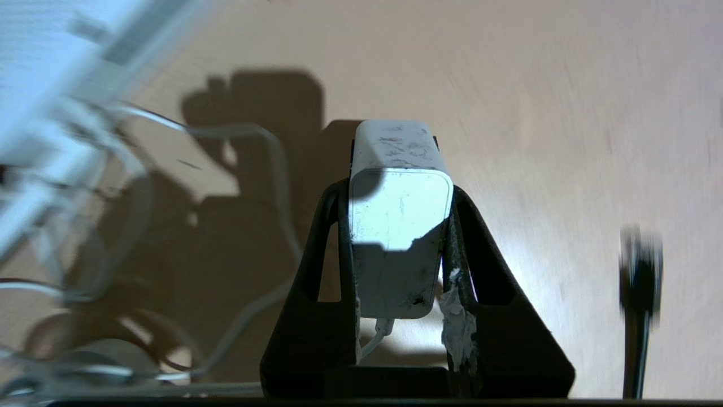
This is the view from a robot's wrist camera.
checking depth order, the spot at (x=649, y=105) or the adapter at (x=400, y=215) nearer the camera? The adapter at (x=400, y=215).
Are the camera and the spot at (x=199, y=313) separated by more than 20 inches? No.
Please determine how far apart the spot at (x=269, y=46) and the spot at (x=711, y=255) are. 10.6 inches.
I need to know: is the spot at (x=150, y=262) over 4.1 inches from the camera? Yes.
What's the camera depth reading for the spot at (x=162, y=65)? 8.4 inches.
